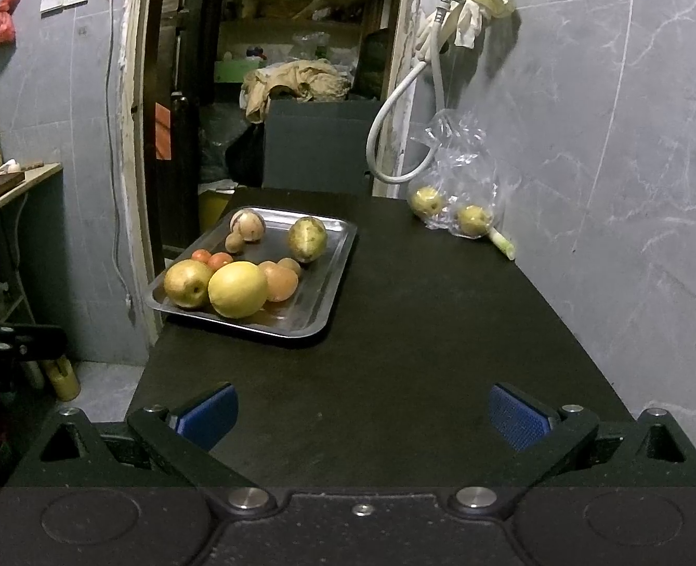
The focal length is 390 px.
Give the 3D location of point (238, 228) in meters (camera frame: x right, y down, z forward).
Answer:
(-0.151, -0.075, 0.520)

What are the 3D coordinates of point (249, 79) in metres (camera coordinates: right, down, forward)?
(-0.489, -0.991, 1.666)

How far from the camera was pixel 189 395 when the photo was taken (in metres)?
0.290

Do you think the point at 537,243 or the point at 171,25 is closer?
the point at 537,243

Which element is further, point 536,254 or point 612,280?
point 536,254

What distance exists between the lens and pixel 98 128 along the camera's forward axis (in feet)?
2.895

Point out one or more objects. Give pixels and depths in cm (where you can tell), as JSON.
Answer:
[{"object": "bench", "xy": [411, 350], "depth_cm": 36.6}, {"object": "large yellow fruit", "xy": [238, 288], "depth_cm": 36.9}, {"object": "white hose", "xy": [382, 111]}, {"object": "pale cracked fruit", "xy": [248, 225], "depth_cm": 52.0}, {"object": "orange fruit", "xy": [281, 283], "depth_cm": 41.3}, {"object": "brownish pear", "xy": [188, 283], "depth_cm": 36.5}]

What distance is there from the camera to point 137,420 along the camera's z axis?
79mm

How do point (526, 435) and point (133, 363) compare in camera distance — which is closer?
point (526, 435)

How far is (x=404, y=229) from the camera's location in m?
0.614

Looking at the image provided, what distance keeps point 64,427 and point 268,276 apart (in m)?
0.344

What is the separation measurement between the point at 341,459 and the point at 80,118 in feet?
3.775

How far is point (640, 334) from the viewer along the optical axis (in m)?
0.289

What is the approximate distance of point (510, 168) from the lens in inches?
22.39

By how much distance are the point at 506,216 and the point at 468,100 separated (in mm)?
321

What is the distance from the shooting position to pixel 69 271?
42.90 inches

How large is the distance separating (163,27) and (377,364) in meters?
1.877

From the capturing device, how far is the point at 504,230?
1.937ft
